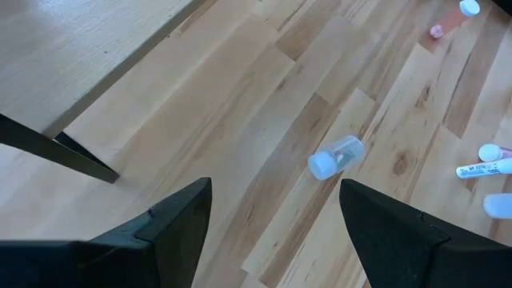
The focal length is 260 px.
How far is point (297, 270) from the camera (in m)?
0.288
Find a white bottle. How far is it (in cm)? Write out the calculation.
Position in the image: (342, 154)
Opposite edges: (310, 170), (362, 144)
Size in pixels = √((362 − 310)² + (170 − 144)²) = 58 px
Real size ≈ 6.9 cm
Distance = focal length × real size / size in pixels = 260 × 6.9 / 58 = 30.9 cm
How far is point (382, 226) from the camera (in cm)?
7.8
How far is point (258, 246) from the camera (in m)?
0.286
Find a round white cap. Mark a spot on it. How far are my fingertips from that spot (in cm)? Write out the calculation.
Where the fingertips would meet: at (281, 191), depth ≈ 11.0 cm
Round white cap: at (322, 163), depth ≈ 29.6 cm
Ahead = object depth − fingertip depth = 29.6 − 11.0 = 18.6 cm
Right of the fingertips ≈ 6.4 cm
Down from the fingertips ≈ 0.1 cm
Distance = √(ahead² + right² + down²) = √(18.6² + 6.4² + 0.1²) = 19.7 cm
